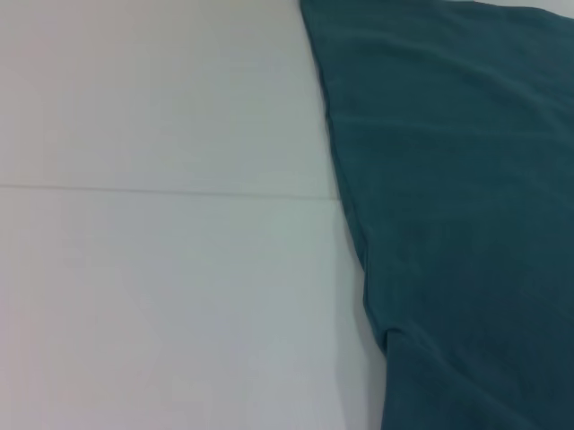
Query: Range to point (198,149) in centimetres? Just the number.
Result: 32.2
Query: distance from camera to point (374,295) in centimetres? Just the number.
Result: 24.8
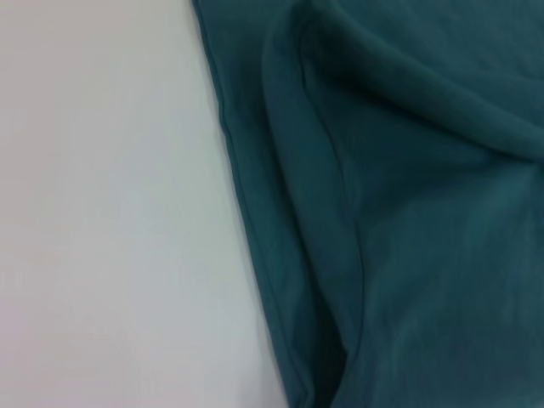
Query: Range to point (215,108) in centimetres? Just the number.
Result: 26.2
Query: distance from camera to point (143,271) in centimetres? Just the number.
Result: 21.5
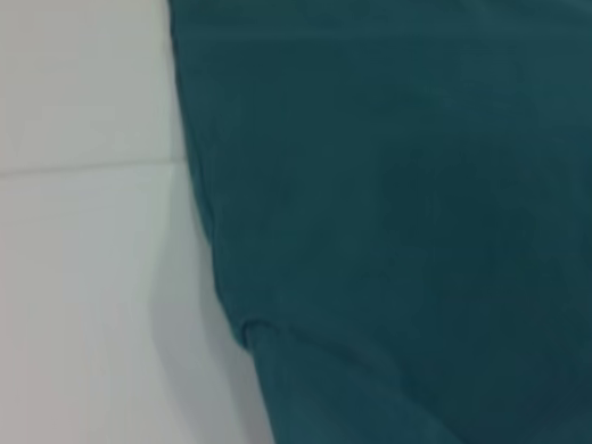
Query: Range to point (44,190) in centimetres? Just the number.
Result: 27.6
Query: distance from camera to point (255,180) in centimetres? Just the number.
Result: 28.7
